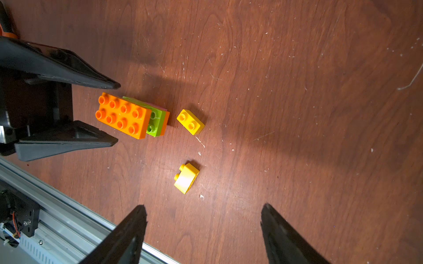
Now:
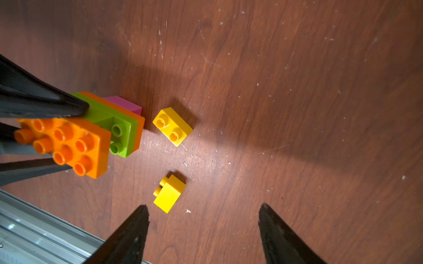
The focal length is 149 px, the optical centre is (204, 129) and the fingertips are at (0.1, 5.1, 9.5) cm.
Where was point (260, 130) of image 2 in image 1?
[254, 121]
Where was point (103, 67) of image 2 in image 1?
[145, 87]
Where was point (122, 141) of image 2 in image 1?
[154, 124]
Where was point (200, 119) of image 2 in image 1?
[210, 117]
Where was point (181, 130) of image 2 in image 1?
[196, 122]
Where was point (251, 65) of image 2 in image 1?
[243, 77]
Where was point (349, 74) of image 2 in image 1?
[310, 76]
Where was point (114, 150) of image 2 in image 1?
[149, 130]
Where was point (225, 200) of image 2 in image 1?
[232, 183]
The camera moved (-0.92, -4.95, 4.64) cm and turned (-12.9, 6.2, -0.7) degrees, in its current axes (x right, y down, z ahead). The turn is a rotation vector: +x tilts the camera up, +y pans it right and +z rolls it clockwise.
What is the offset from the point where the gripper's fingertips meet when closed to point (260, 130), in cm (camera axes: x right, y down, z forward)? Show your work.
In image 1: (254, 121)
Lens distortion: small
With the camera's turn undone = (254, 121) rotated by (12.9, -6.2, 0.7) degrees = (238, 88)
Shift in y = 88 - 130 = -42 px
Pixels from centre = 88 - 129 = -41 px
Depth = (focal length * move down - pixels from centre * move ahead) / shift = (149 * (-4.95) - (-41) * 4.64) / (-42) = (-737.55 - (-190.24)) / (-42) = -547.31 / (-42) = 13.0 cm
Right of the camera = (x - centre x) * depth / focal length = (260 - 204) * 13.0 / 149 = 4.9 cm
Down from the camera = (y - centre y) * depth / focal length = (130 - 129) * 13.0 / 149 = 0.1 cm
Offset = (right, down, depth) - fingertips = (4.9, 0.1, 13.0) - (0.1, 5.1, 9.5) = (4.8, -5.0, 3.5) cm
If I closed now, would that point be between the fingertips? no
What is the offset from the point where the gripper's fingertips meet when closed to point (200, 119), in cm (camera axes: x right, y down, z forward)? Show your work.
In image 1: (210, 117)
Lens distortion: small
With the camera's turn undone = (210, 117) rotated by (12.9, -6.2, 0.7) degrees = (194, 82)
Shift in y = 82 - 119 = -37 px
Pixels from centre = 82 - 129 = -47 px
Depth = (focal length * move down - pixels from centre * move ahead) / shift = (149 * (-4.95) - (-47) * 4.64) / (-37) = (-737.55 - (-218.08)) / (-37) = -519.47 / (-37) = 14.0 cm
Right of the camera = (x - centre x) * depth / focal length = (200 - 204) * 14.0 / 149 = -0.4 cm
Down from the camera = (y - centre y) * depth / focal length = (119 - 129) * 14.0 / 149 = -0.9 cm
Offset = (right, down, depth) - fingertips = (-0.4, -0.9, 14.0) - (0.1, 5.1, 9.5) = (-0.5, -6.0, 4.5) cm
If I closed now, would that point be between the fingertips? no
